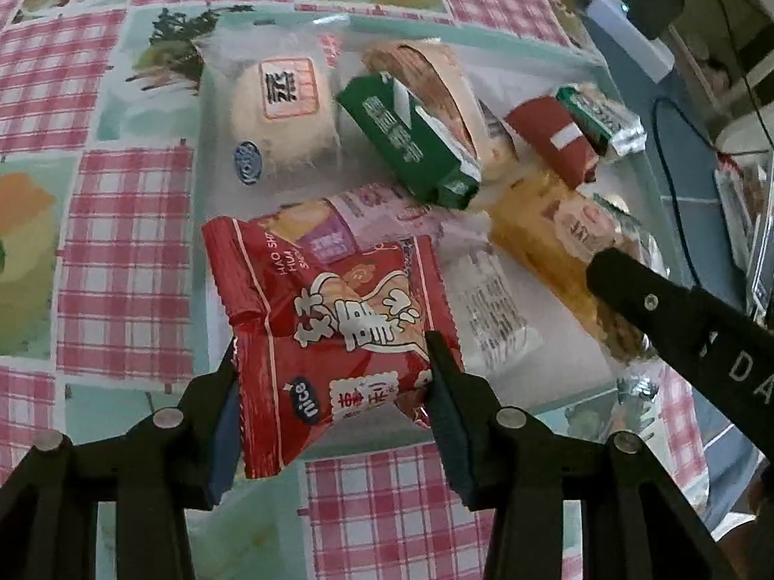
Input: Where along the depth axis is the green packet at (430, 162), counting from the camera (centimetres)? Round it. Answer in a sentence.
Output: From the viewpoint of this photo, the green packet at (430, 162) is 16 centimetres away.
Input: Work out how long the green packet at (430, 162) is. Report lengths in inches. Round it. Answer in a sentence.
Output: In real life, the green packet at (430, 162) is about 3 inches long.
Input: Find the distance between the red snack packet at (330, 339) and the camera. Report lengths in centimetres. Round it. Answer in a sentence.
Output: The camera is separated from the red snack packet at (330, 339) by 10 centimetres.
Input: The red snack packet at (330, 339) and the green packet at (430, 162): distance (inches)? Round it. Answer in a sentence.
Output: The red snack packet at (330, 339) and the green packet at (430, 162) sit about 4 inches from each other.
